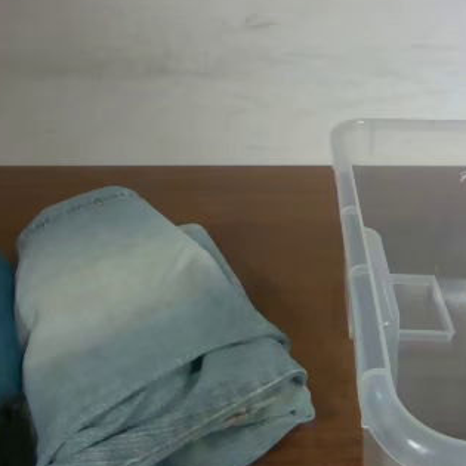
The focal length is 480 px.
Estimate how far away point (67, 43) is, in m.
0.555
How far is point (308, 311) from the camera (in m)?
0.383
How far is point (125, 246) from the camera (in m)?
0.355
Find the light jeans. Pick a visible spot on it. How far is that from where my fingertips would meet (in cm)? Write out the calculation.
Where the fingertips would meet: at (266, 415), depth ~ 9.5 cm
Light jeans: at (166, 377), depth ~ 26.0 cm
Ahead = object depth - fingertip depth = 26.0 - 9.5 = 16.5 cm
Right of the fingertips ~ -5.6 cm
Down from the fingertips ~ 3.8 cm
Total distance = sqrt(ahead**2 + right**2 + down**2) = sqrt(16.5**2 + (-5.6)**2 + 3.8**2) = 17.8 cm
